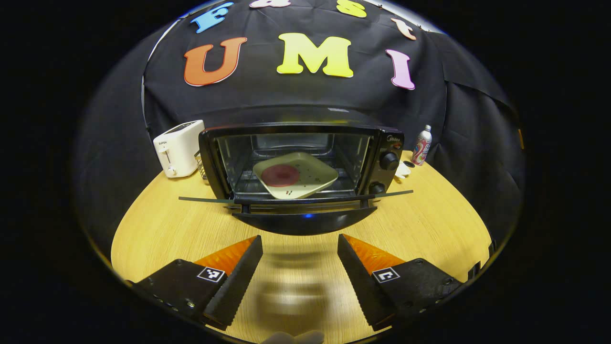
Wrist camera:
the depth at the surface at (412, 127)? approx. 62.8 cm
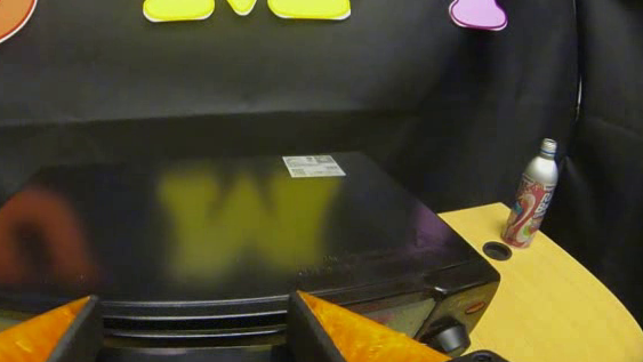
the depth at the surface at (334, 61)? approx. 53.7 cm
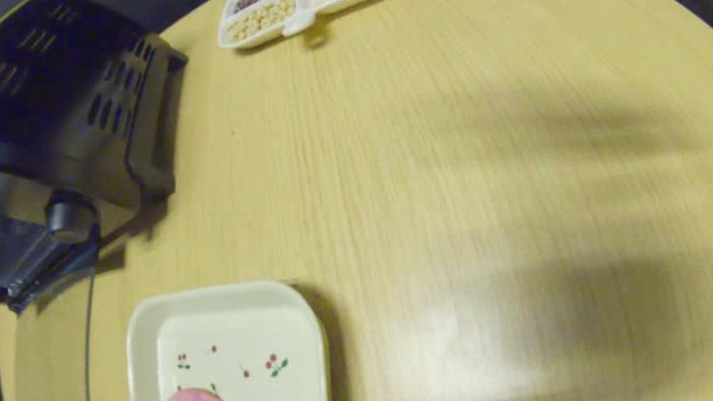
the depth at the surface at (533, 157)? approx. 13.9 cm
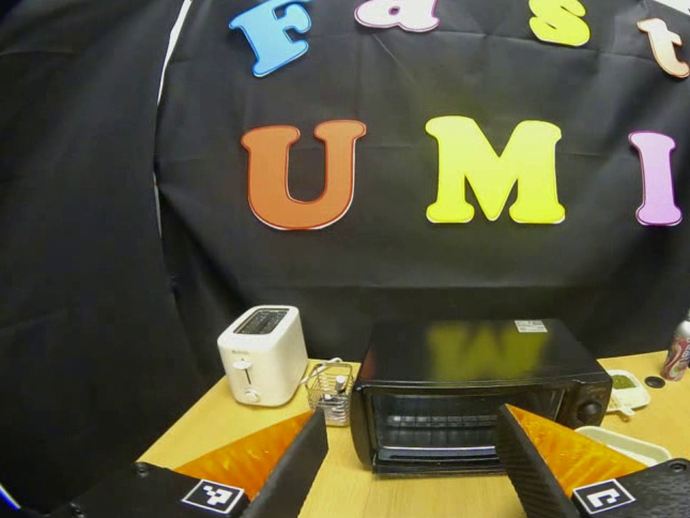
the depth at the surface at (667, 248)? approx. 57.0 cm
